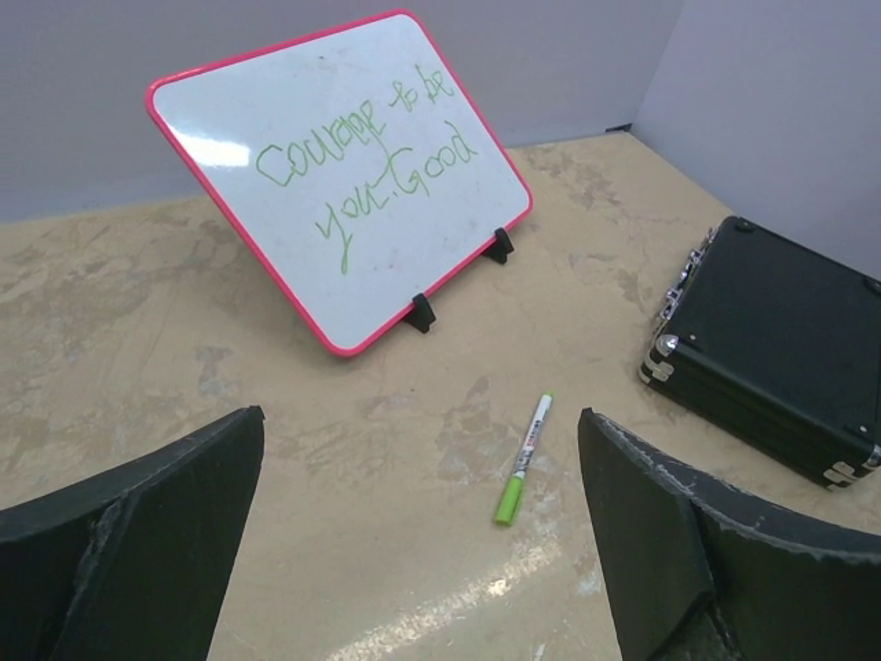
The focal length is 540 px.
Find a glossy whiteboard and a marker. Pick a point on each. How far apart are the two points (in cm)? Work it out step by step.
Glossy whiteboard: at (337, 143), depth ≈ 52.1 cm
Marker: at (510, 506), depth ≈ 41.9 cm
Offset across the image ≈ 35.6 cm
Depth offset = 52.1 - 41.9 = 10.2 cm
Straight-line distance = √(offset across the image² + depth offset²) = √(35.6² + 10.2²) = 37.0 cm
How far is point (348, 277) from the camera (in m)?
0.492
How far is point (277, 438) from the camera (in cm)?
43.5
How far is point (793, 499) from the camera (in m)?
0.476
